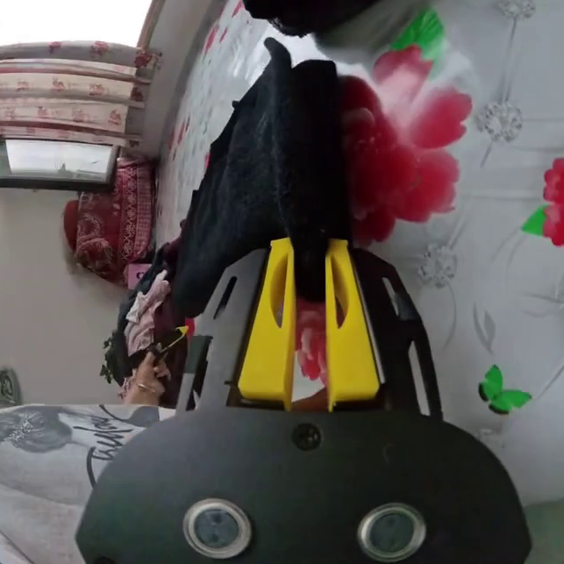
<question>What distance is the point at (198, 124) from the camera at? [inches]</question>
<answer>Maybe 34.1 inches.</answer>
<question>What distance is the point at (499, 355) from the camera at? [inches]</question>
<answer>Maybe 5.5 inches.</answer>
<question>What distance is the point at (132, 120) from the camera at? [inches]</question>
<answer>Maybe 63.9 inches.</answer>
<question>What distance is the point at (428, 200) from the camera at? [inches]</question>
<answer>Maybe 7.1 inches.</answer>
